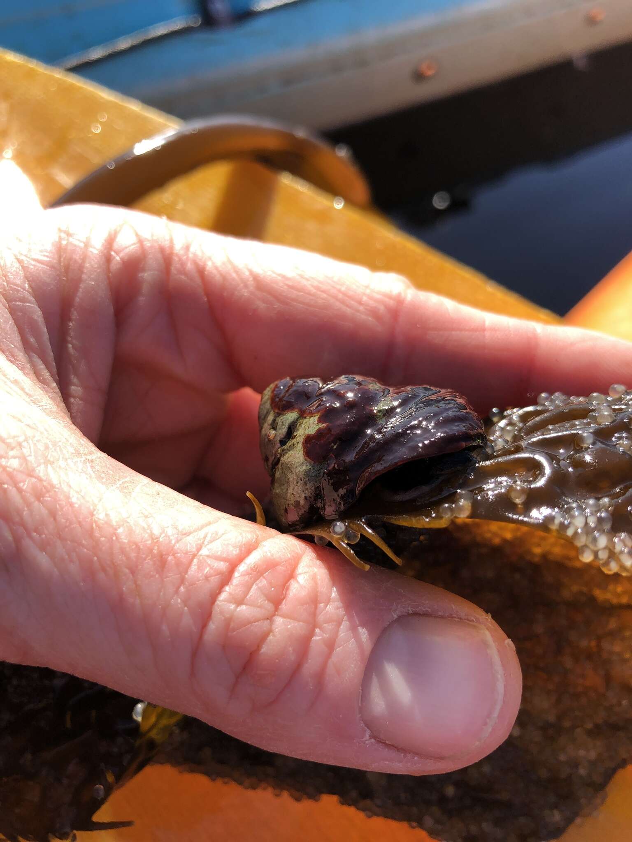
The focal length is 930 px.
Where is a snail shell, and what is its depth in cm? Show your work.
Pixel: (361, 445)
Endpoints: (262, 454), (484, 437)
Apparent size = sqrt((484 - 262)**2 + (454 - 437)**2) = 223 px
Physical size ~ 2.6 cm
Distance = focal length * physical size / apparent size = 930 * 2.6 / 223 = 10.8 cm
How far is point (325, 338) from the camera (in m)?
0.146
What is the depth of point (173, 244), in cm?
14.3
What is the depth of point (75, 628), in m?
0.100
